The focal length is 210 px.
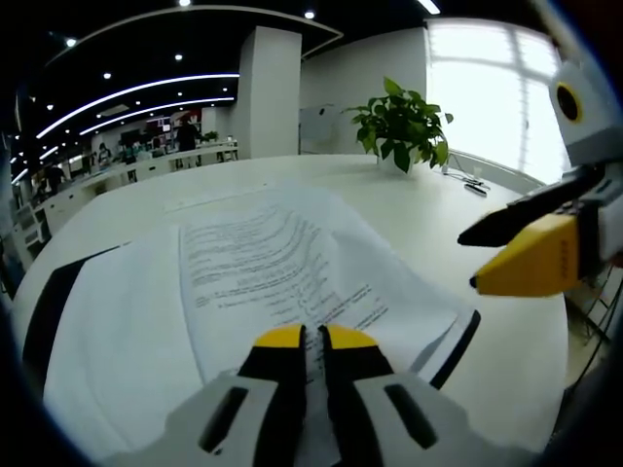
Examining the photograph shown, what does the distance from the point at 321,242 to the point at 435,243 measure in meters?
0.159

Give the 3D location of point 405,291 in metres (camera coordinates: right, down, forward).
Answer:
(0.072, 0.045, 0.145)

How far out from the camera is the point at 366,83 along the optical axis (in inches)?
87.54

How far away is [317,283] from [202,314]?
0.296 feet

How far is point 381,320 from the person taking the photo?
0.398 feet

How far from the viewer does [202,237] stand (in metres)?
0.214

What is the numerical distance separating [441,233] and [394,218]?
0.081 m

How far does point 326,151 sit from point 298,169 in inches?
106.64

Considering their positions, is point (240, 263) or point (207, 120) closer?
point (240, 263)

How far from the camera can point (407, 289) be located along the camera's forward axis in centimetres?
14.6

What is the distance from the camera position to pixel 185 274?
156mm

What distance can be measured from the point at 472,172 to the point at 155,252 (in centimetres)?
236.0

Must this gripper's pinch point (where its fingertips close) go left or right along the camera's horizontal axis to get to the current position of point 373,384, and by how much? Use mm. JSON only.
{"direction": "right", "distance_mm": 17}

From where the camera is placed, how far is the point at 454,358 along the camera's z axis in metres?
0.097

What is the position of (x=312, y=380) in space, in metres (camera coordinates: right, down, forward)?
(0.000, 0.076, 0.086)

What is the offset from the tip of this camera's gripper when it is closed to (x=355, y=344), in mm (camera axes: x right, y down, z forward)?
(16, -8, -33)

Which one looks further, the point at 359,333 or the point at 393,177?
the point at 393,177

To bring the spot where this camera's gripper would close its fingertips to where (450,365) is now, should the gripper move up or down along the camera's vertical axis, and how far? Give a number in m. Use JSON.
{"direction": "down", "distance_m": 0.030}

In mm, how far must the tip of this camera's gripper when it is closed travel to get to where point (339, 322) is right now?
15

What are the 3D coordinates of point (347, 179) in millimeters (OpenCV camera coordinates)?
(91, -148, 545)

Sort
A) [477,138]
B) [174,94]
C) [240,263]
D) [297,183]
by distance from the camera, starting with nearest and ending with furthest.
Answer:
[240,263] → [297,183] → [477,138] → [174,94]

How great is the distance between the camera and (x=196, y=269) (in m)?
0.163

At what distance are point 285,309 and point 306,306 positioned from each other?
0.56 inches

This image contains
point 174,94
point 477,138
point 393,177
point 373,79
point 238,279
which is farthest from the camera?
point 174,94

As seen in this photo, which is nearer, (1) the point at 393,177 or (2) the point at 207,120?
(1) the point at 393,177

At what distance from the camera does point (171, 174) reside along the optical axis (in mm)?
690

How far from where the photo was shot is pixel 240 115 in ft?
7.974
